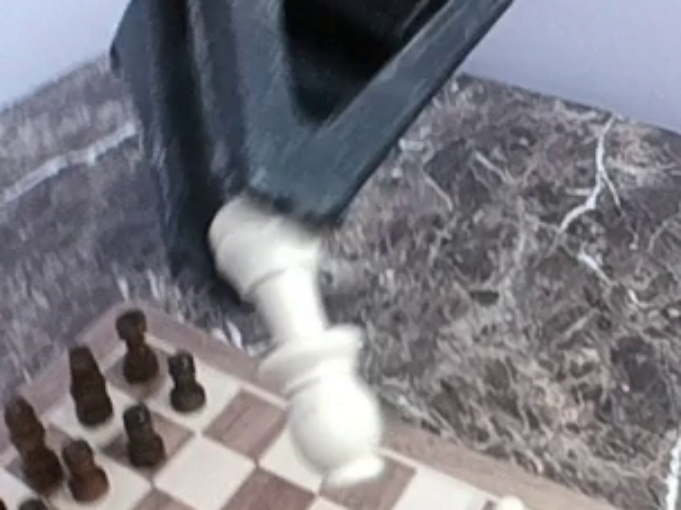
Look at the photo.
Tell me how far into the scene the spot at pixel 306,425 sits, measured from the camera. Around 3.9 inches.
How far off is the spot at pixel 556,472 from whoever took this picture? 12.7 inches from the camera.
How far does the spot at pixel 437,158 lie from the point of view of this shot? 21.6 inches or so.
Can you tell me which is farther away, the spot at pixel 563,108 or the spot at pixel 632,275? The spot at pixel 563,108 is deeper.
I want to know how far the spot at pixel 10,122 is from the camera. That's 23.8 inches.
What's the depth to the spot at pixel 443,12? About 5.3 inches.
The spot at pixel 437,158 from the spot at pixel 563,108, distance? Looks like 5.8 inches.
